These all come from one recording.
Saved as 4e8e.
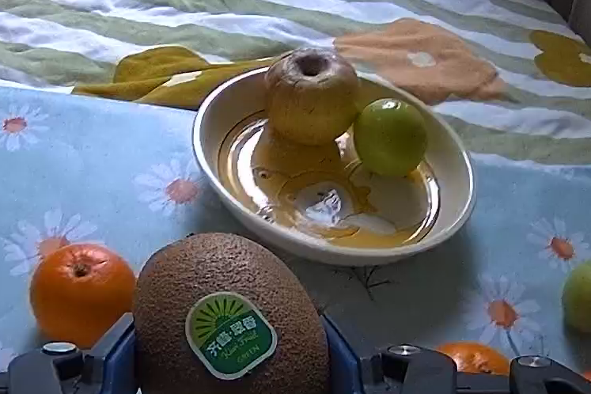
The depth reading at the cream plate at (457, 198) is 382mm.
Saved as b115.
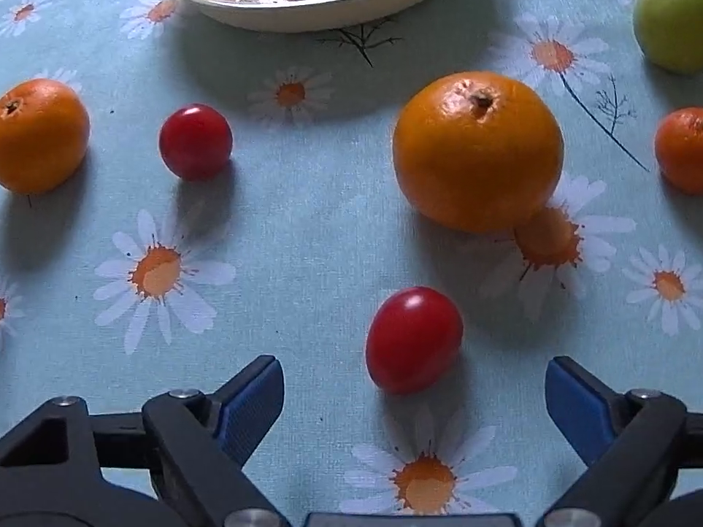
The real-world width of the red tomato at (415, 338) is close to 28mm.
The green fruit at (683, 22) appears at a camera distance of 215mm.
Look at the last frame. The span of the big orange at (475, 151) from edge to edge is 58mm.
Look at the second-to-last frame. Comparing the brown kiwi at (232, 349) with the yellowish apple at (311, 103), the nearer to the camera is the brown kiwi.
